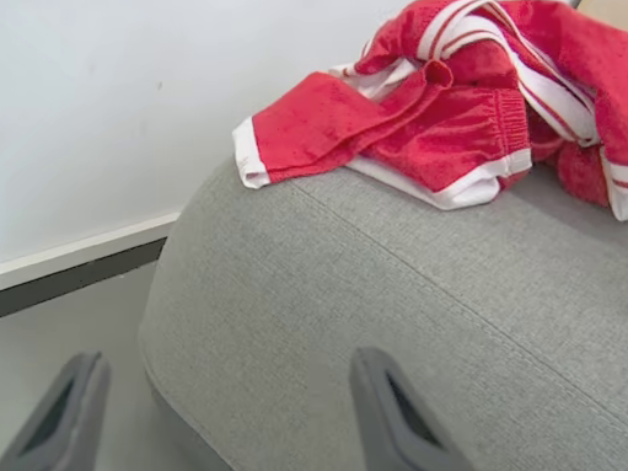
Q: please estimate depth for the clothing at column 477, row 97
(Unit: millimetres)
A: 412
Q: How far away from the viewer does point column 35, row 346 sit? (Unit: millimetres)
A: 606
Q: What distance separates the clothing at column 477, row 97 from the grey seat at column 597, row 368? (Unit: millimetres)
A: 180
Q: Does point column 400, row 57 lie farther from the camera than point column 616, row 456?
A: Yes
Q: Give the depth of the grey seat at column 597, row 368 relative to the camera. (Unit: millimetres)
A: 344
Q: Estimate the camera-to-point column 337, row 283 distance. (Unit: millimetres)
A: 382
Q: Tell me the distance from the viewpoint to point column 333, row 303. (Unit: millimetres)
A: 380
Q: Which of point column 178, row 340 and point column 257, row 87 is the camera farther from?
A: point column 257, row 87
